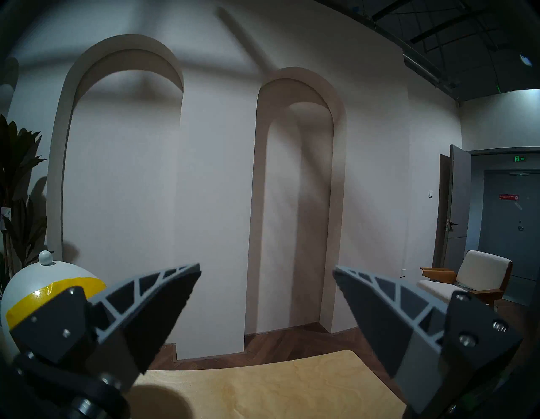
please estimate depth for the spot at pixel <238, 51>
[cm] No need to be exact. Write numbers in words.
one hundred fifty-one centimetres
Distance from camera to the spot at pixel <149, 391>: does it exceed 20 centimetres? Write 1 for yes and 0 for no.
1
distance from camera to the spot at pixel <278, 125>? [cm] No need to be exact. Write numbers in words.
one hundred eighty-five centimetres
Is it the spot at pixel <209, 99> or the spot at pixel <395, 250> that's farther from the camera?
the spot at pixel <395, 250>
